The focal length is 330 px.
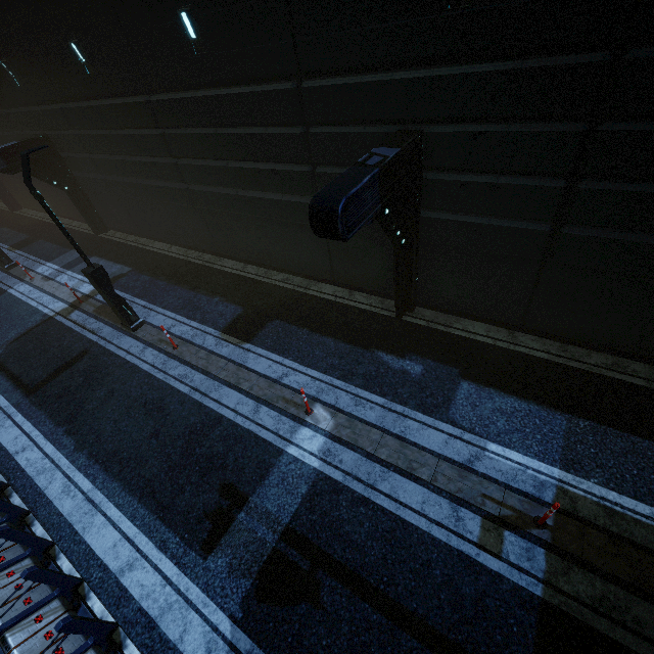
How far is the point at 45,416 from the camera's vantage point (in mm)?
9297

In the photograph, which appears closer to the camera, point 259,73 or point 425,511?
point 425,511

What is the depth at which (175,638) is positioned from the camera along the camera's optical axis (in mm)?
5398

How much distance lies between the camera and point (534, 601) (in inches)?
200

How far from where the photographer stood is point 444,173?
7.32 m

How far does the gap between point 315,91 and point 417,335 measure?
661cm

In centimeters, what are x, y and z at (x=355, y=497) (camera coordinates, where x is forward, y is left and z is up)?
(654, -56, -340)

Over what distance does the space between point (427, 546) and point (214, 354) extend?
7.48 m

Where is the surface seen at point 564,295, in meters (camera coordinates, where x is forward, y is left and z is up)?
(7.79, -5.66, 0.74)

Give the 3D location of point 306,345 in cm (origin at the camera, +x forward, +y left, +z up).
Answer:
(975, 62, -56)

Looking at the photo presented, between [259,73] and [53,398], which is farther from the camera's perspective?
[53,398]

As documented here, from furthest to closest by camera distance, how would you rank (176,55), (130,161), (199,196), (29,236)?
(29,236) > (130,161) > (199,196) > (176,55)

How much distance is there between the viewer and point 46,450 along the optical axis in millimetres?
8461

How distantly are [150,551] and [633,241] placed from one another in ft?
36.3

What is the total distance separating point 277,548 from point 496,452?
15.5 feet

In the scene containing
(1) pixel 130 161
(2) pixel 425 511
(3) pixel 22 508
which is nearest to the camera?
(2) pixel 425 511

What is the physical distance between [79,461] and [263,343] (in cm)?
540

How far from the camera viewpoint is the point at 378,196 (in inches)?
234

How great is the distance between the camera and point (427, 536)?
5.88 meters

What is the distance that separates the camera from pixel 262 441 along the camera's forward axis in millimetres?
7711

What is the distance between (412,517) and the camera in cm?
613

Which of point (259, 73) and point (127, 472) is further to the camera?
point (259, 73)

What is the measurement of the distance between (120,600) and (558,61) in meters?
11.8
